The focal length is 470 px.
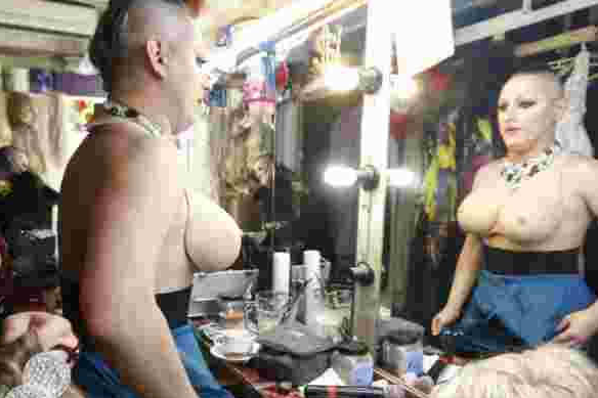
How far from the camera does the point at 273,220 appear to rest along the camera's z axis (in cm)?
207

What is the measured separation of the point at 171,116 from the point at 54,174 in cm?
269

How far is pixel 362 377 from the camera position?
1.40 metres

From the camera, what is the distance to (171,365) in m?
0.95

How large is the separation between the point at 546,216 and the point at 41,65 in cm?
384

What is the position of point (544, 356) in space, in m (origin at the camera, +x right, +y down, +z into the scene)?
(0.51, 0.34, 1.00)

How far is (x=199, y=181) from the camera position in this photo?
268 centimetres

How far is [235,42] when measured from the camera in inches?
96.9

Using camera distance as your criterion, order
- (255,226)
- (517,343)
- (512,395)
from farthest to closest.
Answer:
(255,226) > (517,343) > (512,395)

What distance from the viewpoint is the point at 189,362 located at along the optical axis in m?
1.15

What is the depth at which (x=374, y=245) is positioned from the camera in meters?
1.60

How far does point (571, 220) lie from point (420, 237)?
44 centimetres

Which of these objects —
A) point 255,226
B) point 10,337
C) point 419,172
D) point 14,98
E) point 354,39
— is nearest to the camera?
point 10,337

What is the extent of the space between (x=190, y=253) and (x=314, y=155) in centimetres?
81

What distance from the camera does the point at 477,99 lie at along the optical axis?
119 cm

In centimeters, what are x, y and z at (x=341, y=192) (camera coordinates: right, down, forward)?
(15, -1, 175)

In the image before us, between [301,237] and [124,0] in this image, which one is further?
[301,237]

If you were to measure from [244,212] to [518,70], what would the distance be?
4.58 feet

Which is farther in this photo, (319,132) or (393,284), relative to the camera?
(319,132)

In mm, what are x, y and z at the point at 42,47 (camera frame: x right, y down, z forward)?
(-1987, -1155, 3623)

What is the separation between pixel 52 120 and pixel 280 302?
2.56 m

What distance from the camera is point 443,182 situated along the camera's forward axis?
4.23ft

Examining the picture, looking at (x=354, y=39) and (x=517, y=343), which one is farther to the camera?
(x=354, y=39)
